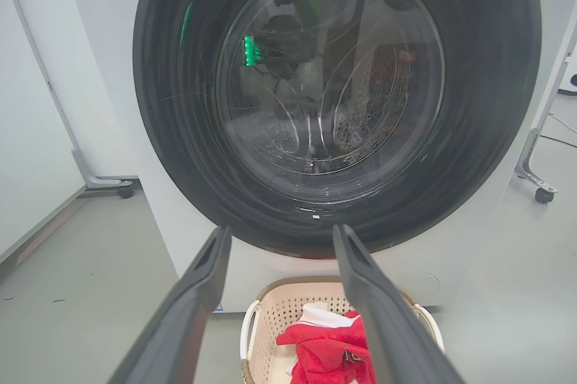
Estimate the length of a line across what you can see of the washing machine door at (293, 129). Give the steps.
True size ≈ 45.7 cm
Endpoints: (146, 129), (517, 129)
Apparent size = 517 - 146 = 371 px
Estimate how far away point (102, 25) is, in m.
0.306
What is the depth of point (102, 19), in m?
0.302
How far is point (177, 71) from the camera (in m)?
0.316
